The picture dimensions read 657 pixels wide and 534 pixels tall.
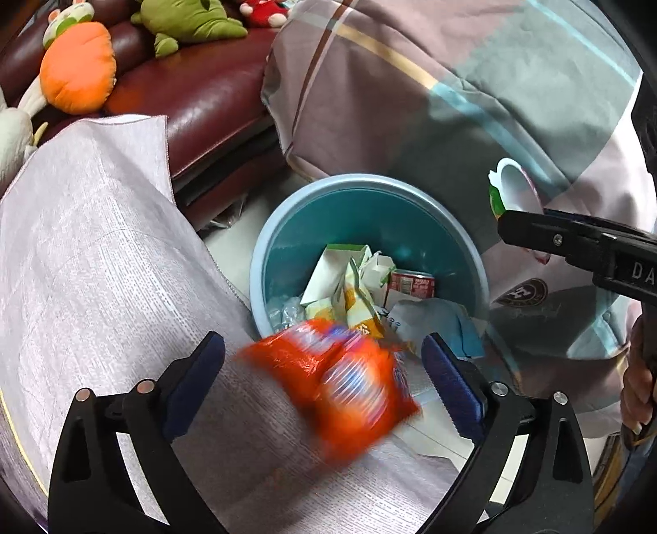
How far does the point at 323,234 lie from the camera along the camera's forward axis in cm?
31.9

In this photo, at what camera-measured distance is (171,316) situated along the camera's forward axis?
11.9 centimetres

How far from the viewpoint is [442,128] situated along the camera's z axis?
189 mm

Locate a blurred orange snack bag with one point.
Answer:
[349,386]

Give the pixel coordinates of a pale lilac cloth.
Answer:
(90, 255)

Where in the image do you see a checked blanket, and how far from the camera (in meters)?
(472, 102), 0.157 meters

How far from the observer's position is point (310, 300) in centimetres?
32.6

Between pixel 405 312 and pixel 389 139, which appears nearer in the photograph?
pixel 405 312

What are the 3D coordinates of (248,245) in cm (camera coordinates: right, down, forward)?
(-20.3, -6.1, 68.3)

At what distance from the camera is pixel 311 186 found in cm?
23.9

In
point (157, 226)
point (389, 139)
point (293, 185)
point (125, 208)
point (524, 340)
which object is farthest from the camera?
point (293, 185)

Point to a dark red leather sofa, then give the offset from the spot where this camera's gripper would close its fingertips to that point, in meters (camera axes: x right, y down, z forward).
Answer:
[197, 95], offset (-0.222, -0.343, 0.204)

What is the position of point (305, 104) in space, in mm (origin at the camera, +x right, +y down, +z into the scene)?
(-20, -199, 263)

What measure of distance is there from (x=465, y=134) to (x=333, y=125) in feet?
0.520

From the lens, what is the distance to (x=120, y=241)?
5.20 inches

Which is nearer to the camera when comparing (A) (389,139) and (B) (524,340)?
(A) (389,139)

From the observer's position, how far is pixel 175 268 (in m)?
0.146

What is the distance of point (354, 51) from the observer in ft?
0.647

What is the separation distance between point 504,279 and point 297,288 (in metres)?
0.257

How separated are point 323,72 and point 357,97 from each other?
0.050 metres

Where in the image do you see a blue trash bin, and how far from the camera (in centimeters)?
[263, 263], 20.3 centimeters

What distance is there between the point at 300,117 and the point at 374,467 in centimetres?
35.5

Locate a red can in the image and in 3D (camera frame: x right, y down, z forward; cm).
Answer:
[412,284], at (10.5, 2.0, 27.7)
